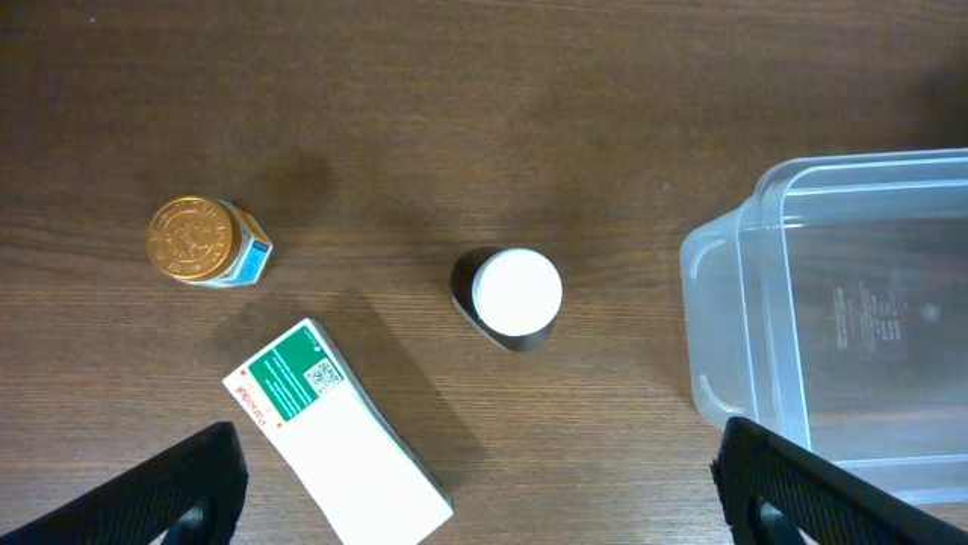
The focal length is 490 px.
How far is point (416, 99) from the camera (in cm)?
28.8
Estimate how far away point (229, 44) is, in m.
0.286
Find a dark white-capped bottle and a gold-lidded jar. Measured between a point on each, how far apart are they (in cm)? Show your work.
Dark white-capped bottle: pixel (505, 280), depth ≈ 16.4 cm
Gold-lidded jar: pixel (192, 229), depth ≈ 22.0 cm
Offset in the image plane ≈ 14.1 cm
Depth offset = 22.0 − 16.4 = 5.6 cm
Total distance = √(offset in the image plane² + depth offset²) = √(14.1² + 5.6²) = 15.2 cm
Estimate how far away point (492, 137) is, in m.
0.288
